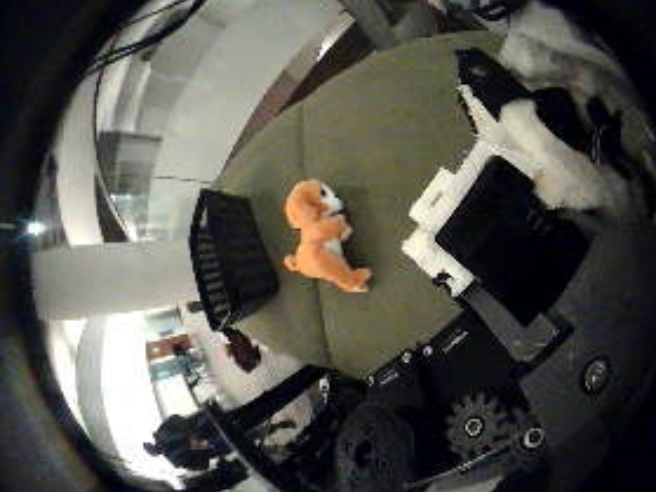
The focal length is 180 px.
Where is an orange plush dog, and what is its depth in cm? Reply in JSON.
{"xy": [311, 208], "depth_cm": 25.7}
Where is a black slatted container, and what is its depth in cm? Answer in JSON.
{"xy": [236, 274], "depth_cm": 34.4}
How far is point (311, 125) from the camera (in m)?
0.360
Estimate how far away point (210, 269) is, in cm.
52.8
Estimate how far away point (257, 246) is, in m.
0.433
